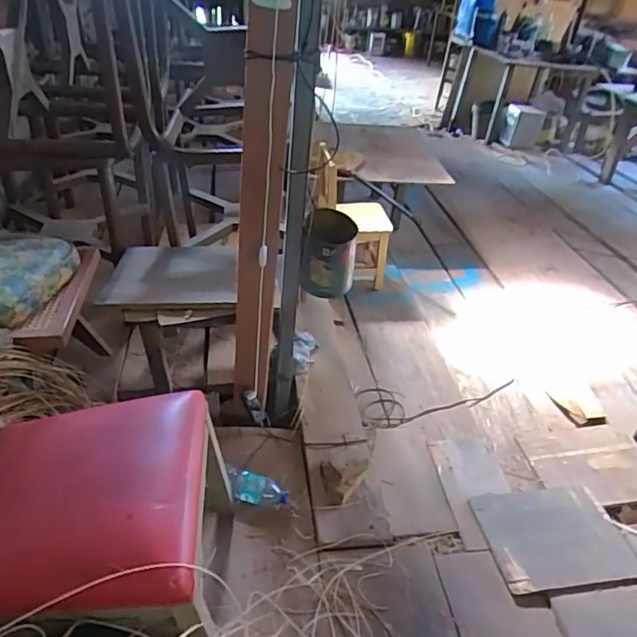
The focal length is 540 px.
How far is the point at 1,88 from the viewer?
78.24 inches

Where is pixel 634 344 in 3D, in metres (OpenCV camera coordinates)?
(1.286, 0.105, 2.228)

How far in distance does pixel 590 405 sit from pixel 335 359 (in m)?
0.92

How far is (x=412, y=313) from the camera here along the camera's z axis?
233.0cm

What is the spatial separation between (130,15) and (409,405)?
1947 mm

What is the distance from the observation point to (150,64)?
8.423ft

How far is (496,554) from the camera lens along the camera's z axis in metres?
1.43

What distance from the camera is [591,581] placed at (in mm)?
1382

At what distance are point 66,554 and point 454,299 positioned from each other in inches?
75.25

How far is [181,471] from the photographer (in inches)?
41.82

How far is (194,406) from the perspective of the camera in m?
1.19

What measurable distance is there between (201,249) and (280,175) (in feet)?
1.64

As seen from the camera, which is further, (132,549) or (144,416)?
(144,416)

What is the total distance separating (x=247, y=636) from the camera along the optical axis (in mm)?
1070

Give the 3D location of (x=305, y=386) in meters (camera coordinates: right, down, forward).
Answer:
(-0.045, 0.235, 1.874)

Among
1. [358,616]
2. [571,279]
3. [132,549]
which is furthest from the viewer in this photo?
[571,279]

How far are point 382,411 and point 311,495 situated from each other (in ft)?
1.48

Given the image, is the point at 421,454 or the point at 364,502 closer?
the point at 364,502

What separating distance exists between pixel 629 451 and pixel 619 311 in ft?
2.84

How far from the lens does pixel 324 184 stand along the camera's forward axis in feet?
7.58

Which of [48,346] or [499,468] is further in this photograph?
[499,468]

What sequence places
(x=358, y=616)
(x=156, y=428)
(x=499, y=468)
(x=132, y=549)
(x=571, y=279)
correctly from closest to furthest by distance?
(x=132, y=549) < (x=156, y=428) < (x=358, y=616) < (x=499, y=468) < (x=571, y=279)

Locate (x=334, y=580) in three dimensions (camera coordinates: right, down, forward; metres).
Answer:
(0.039, 0.643, 1.329)
